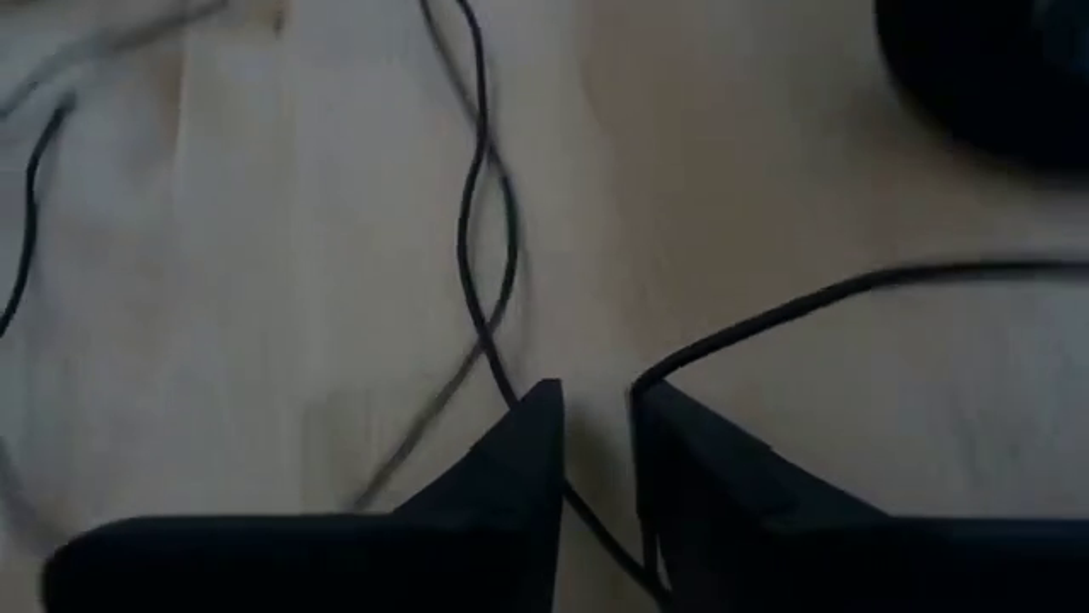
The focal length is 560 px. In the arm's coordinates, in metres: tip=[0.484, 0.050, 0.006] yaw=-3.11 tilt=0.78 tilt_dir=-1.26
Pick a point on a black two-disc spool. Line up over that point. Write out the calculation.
Black two-disc spool: at (984, 57)
Going straight down, the gripper lands at: (602, 404)
Gap right in the image ≈ 0.080 m
Gap up in the image ≈ 0.065 m
Image right, in the arm's axes = (cos(yaw), sin(yaw)) = (cos(-3.11), sin(-3.11)) = (-1.000, -0.032)
Image up, in the arm's axes = (-sin(yaw), cos(yaw)) = (0.032, -1.000)
Move = gap right · image right + gap up · image up = 0.080 · (-1.000, -0.032) + 0.065 · (0.032, -1.000) = (-0.078, -0.068) m
New position = tip + move = (0.484, 0.050) + (-0.078, -0.068) = (0.406, -0.018) m
Distance to move = √((-0.078)² + (-0.068)²) = 0.103 m
Lined up before moving (within 0.02 m)? 0.103 ≥ 0.02, so no
